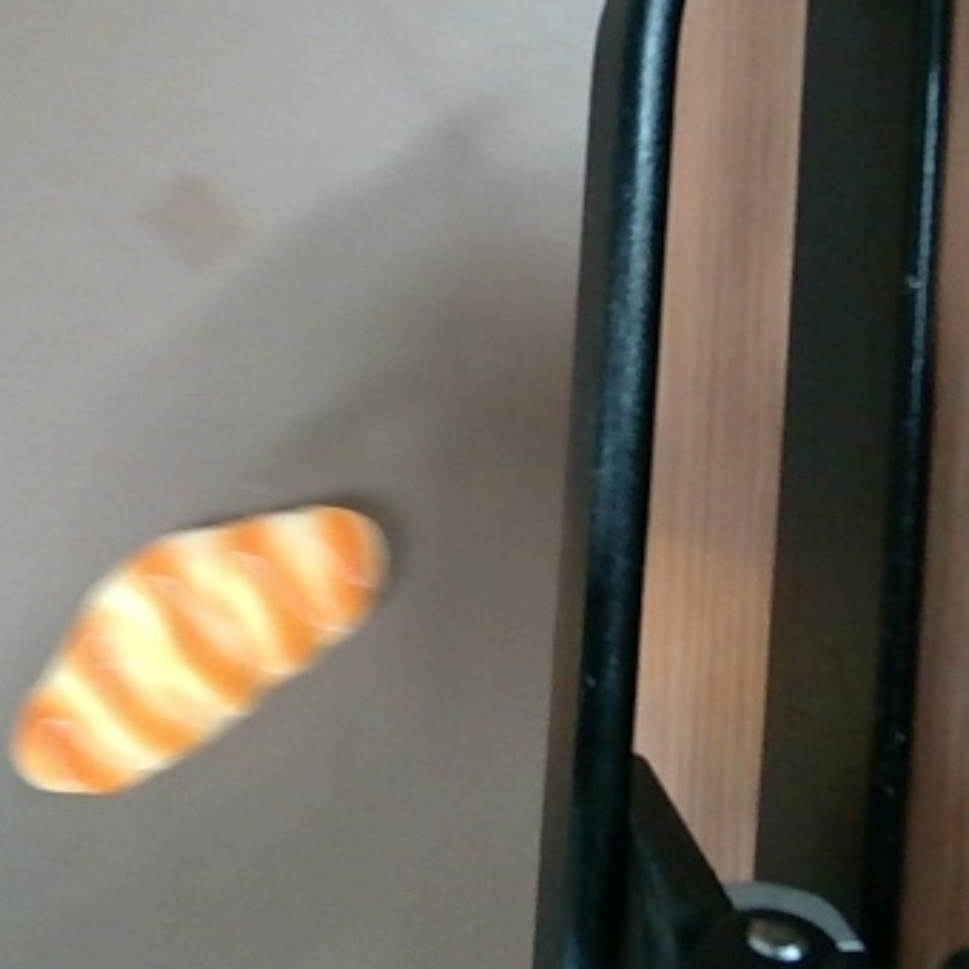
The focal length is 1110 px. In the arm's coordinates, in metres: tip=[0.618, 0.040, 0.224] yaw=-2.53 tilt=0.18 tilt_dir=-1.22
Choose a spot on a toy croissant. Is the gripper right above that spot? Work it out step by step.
Toy croissant: pixel (198, 642)
Where the gripper would land: (263, 527)
Error right in the image: about -0.023 m
Error up in the image: about -0.039 m
Image right, in the arm's axes = (cos(yaw), sin(yaw)) = (cos(-2.53), sin(-2.53)) = (-0.819, -0.574)
Image up, in the arm's axes = (-sin(yaw), cos(yaw)) = (0.574, -0.819)
Move = error right * image right + error up * image up = -0.023 * (-0.819, -0.574) + (-0.039) * (0.574, -0.819) = (-0.004, 0.045) m
Goal = tip + move = (0.618, 0.040) + (-0.004, 0.045) = (0.614, 0.085) m
Length of the move = sqrt((-0.004)^2 + 0.045^2) = 0.045 m
Lined up (within 0.02 m)? 0.045 >= 0.02, so no
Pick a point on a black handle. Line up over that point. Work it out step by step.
Black handle: pixel (622, 446)
Where the gripper would land: (263, 527)
Error right in the image: about 0.043 m
Error up in the image: about 0.043 m
Image right, in the arm's axes = (cos(yaw), sin(yaw)) = (cos(-2.53), sin(-2.53)) = (-0.819, -0.574)
Image up, in the arm's axes = (-sin(yaw), cos(yaw)) = (0.574, -0.819)
Move = error right * image right + error up * image up = 0.043 * (-0.819, -0.574) + 0.043 * (0.574, -0.819) = (-0.011, -0.060) m
Goal = tip + move = (0.618, 0.040) + (-0.011, -0.060) = (0.607, -0.020) m
Length of the move = sqrt((-0.011)^2 + (-0.060)^2) = 0.061 m
Lined up already (within 0.02 m)? 0.061 >= 0.02, so no
